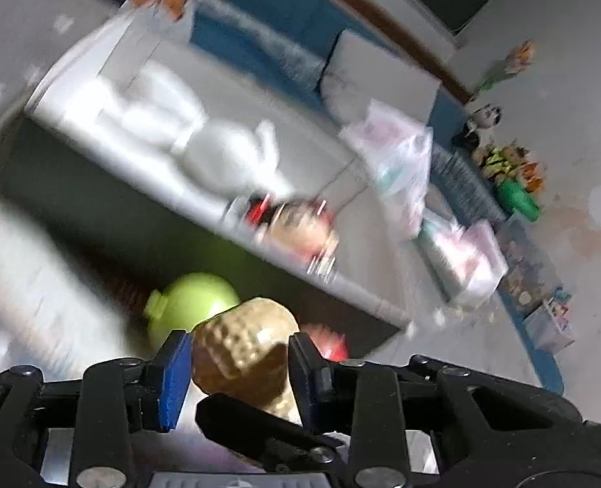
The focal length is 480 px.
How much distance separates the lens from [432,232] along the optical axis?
644mm

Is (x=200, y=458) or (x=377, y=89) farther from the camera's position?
(x=377, y=89)

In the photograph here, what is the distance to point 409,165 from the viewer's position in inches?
18.79

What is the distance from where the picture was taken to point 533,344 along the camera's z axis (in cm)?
187.1

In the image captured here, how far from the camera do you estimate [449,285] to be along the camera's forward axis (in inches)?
23.81

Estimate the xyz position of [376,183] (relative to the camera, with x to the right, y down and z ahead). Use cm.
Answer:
(7.8, -6.0, 47.7)

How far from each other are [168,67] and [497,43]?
294.6cm

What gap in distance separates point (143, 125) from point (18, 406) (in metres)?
0.315

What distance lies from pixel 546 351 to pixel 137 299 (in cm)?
209.7

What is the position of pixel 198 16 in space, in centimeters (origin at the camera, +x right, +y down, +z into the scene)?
(-37.7, -87.9, 166.6)

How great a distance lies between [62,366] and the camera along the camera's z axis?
0.211 metres

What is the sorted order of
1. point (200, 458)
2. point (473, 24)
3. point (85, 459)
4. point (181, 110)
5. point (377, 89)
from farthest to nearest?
point (473, 24), point (377, 89), point (181, 110), point (200, 458), point (85, 459)

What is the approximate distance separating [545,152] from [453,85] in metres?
0.804

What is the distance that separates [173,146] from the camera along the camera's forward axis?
36.7 cm

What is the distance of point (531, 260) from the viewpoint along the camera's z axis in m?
1.961

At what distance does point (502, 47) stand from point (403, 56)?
79.6 centimetres

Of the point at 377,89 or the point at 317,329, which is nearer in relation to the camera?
the point at 317,329

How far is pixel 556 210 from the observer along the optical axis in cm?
218.5

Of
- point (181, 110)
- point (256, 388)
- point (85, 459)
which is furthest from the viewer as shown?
point (181, 110)

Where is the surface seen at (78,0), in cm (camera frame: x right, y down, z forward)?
(-25.6, -28.9, 46.7)

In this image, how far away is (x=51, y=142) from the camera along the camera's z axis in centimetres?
22.1

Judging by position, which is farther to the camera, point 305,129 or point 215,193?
point 305,129

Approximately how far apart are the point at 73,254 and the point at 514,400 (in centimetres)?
25.0
